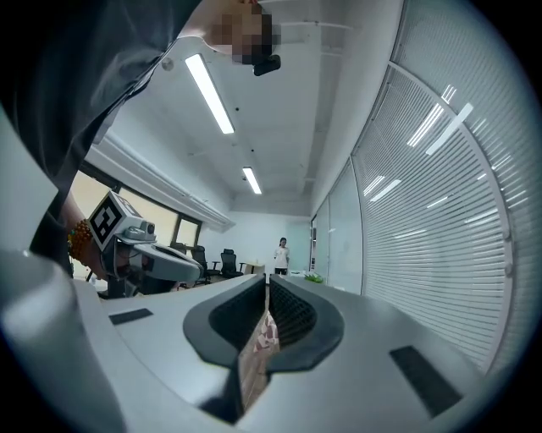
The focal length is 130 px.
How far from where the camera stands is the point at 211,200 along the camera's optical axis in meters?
3.85

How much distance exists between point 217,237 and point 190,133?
135.99 inches

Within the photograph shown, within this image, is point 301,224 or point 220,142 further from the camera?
point 301,224

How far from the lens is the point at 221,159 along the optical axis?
3.25 metres

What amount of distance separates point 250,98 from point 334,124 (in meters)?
1.56

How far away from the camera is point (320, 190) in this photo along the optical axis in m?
3.15

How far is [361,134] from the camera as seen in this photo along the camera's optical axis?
106.5cm

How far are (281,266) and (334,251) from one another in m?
2.25

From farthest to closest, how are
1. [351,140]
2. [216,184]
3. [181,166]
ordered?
[216,184] > [181,166] > [351,140]

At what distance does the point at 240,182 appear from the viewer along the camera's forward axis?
437.2 centimetres

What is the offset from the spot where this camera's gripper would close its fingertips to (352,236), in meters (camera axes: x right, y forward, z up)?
(0.974, 1.199, -0.220)

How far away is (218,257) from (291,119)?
477.6 cm

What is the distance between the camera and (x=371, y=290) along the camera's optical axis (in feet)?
2.60

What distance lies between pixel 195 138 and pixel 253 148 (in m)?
1.43

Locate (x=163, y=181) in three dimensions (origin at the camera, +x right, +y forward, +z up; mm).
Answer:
(-1807, 1776, 537)

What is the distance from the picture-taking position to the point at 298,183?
13.710 feet

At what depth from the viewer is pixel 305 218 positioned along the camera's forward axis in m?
4.52

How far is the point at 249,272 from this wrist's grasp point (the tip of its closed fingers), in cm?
456.2

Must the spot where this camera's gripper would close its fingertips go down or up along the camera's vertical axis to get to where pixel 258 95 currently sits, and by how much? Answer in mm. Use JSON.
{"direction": "up", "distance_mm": 2011}

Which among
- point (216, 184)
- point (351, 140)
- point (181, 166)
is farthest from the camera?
point (216, 184)

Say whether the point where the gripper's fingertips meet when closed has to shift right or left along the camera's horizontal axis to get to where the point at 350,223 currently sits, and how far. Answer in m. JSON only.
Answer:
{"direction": "right", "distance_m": 0.998}

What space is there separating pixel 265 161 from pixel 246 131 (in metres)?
1.04

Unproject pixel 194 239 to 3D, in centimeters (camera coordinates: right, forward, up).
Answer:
(-237.1, 367.5, -85.9)

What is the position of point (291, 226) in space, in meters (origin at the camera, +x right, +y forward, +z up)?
(0.812, 4.482, -0.479)

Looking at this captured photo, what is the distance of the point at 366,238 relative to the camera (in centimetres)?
101.9

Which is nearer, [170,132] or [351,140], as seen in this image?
[351,140]

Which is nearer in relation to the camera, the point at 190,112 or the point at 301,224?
the point at 190,112
